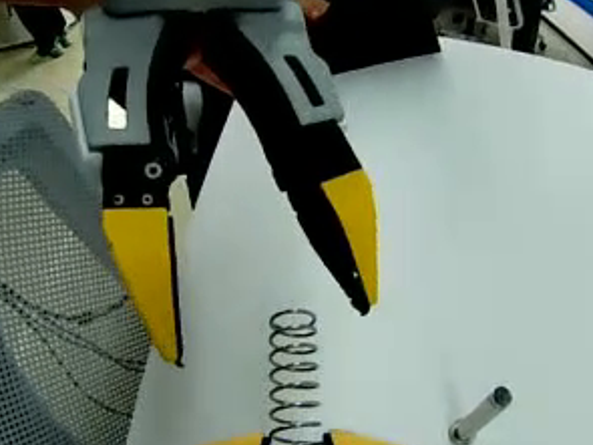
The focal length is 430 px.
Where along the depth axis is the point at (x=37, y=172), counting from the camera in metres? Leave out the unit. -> 0.221
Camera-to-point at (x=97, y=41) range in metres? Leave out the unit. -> 0.135
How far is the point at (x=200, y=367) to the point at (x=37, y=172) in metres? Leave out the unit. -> 0.156
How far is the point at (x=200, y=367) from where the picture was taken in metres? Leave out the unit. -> 0.246
